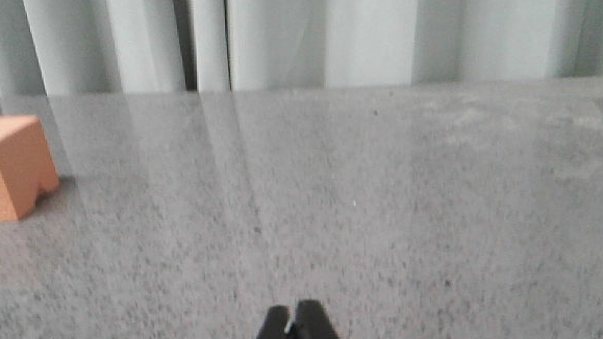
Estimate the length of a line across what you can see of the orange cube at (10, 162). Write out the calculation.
Real size ≈ 8.1 cm
Edge pixels: (10, 115), (10, 220)
Size in pixels = 220 - 115 = 105 px
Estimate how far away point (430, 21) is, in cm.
60.7
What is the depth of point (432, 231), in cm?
32.5
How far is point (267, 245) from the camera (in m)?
0.32
